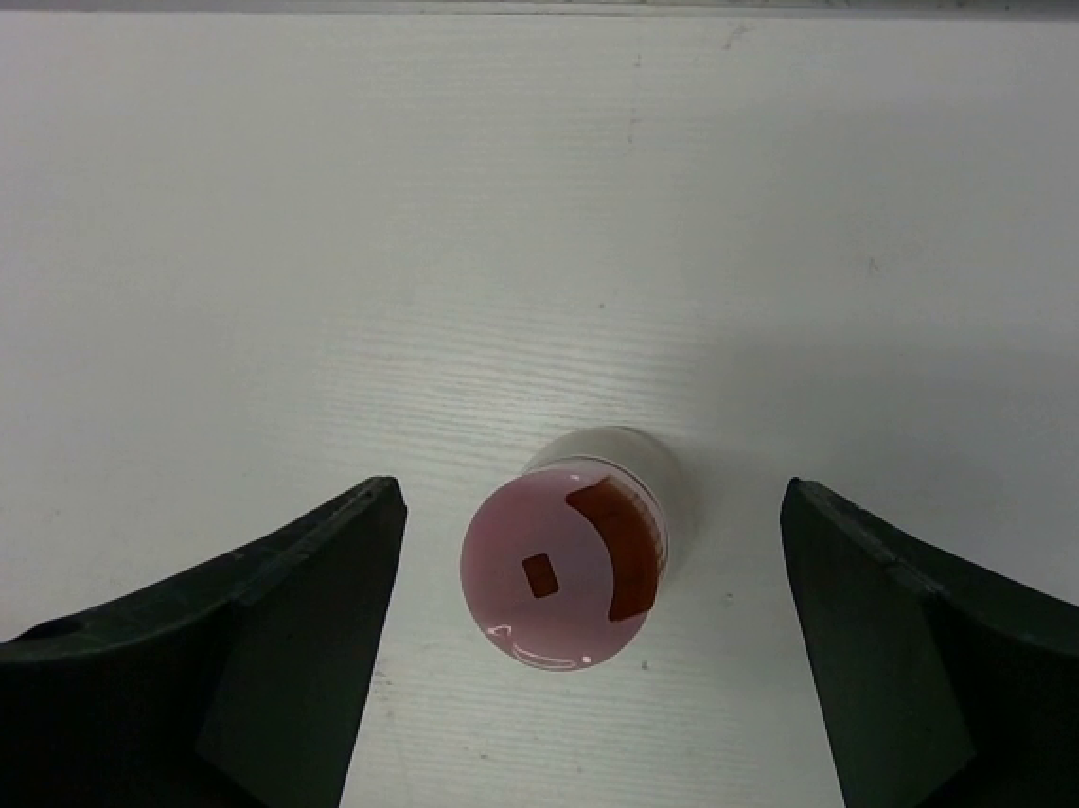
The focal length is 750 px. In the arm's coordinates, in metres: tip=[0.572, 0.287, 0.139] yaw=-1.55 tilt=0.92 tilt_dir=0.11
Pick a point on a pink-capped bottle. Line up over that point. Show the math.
Pink-capped bottle: pixel (561, 568)
Spot straight below the gripper: (603, 480)
Offset right in the image: about -0.010 m
Offset up in the image: about -0.020 m
Image right, in the arm's axes = (cos(yaw), sin(yaw)) = (cos(-1.55), sin(-1.55)) = (0.021, -1.000)
Image up, in the arm's axes = (-sin(yaw), cos(yaw)) = (1.000, 0.021)
Move = offset right * image right + offset up * image up = -0.010 * (0.021, -1.000) + (-0.020) * (1.000, 0.021) = (-0.020, 0.010) m
Target = tip + move = (0.572, 0.287) + (-0.020, 0.010) = (0.552, 0.297) m
Distance to move = sqrt((-0.020)^2 + 0.010^2) = 0.022 m
Already lined up (within 0.02 m)? 0.022 >= 0.02, so no
